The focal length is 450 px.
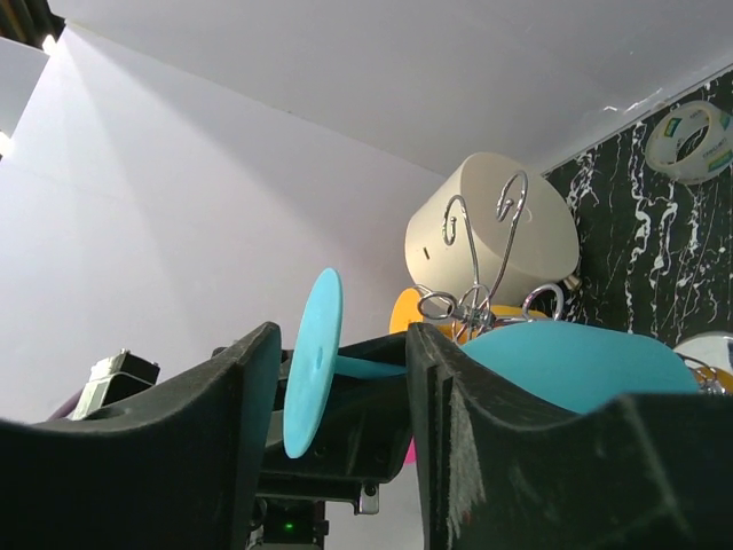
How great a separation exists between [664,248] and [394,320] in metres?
0.39

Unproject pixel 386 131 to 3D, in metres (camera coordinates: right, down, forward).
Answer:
(0.040, -0.310, 0.943)

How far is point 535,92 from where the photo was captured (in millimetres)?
754

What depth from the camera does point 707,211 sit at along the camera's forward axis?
21.88 inches

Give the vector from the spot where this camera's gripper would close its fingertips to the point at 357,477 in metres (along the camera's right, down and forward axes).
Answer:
(0.004, 0.079, 0.069)

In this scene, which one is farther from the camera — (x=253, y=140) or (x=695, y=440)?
(x=253, y=140)

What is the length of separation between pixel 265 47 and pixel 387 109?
0.25 m

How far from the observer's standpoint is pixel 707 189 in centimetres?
56.5

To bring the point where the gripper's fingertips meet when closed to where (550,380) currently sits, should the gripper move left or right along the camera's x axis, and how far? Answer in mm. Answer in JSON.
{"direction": "right", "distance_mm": 83}

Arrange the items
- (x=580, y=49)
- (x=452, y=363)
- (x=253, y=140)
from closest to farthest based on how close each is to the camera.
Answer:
(x=452, y=363) → (x=580, y=49) → (x=253, y=140)

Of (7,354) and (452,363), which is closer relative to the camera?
(452,363)

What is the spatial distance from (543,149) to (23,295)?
0.97m

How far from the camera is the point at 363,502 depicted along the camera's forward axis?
0.23m

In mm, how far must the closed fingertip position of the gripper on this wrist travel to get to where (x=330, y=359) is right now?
17

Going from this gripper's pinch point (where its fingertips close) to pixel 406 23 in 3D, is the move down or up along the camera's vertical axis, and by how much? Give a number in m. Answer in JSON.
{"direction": "up", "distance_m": 0.410}

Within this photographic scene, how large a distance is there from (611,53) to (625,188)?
0.20m

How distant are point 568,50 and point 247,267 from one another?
2.127 ft

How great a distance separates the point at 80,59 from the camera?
819mm

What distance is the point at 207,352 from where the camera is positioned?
0.81 m

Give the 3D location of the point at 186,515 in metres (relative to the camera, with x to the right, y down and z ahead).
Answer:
(-0.028, 0.036, 0.069)

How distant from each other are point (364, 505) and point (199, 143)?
32.04 inches

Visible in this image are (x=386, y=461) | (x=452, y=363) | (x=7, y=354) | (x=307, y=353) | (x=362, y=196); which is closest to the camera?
(x=452, y=363)

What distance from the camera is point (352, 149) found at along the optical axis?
0.98m

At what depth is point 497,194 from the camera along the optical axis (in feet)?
2.29

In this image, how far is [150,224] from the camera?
32.12 inches

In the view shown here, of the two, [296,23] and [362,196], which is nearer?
[296,23]

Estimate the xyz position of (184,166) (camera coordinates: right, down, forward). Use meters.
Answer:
(-0.347, -0.214, 0.853)
